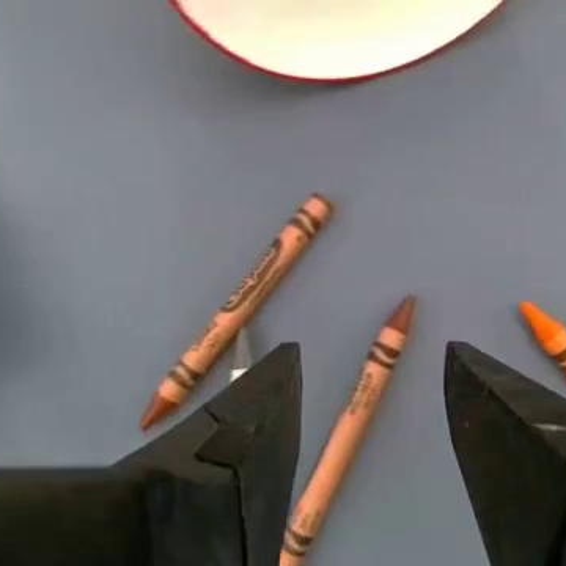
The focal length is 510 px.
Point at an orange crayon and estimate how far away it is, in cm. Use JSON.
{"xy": [315, 213], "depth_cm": 16.3}
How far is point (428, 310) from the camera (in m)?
0.163
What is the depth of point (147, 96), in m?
0.180
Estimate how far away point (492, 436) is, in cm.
8.3
